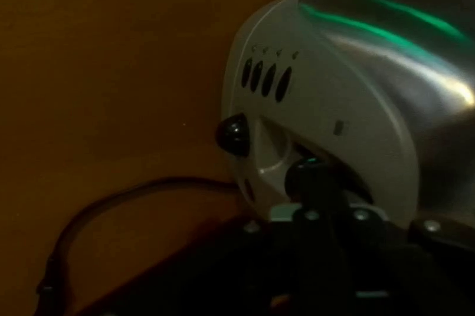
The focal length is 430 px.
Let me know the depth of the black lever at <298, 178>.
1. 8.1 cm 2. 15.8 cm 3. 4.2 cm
2
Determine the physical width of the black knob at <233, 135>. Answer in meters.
0.020 m
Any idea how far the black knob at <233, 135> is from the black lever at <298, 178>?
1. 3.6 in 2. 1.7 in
1
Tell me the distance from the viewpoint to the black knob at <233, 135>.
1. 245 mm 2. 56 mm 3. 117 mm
1
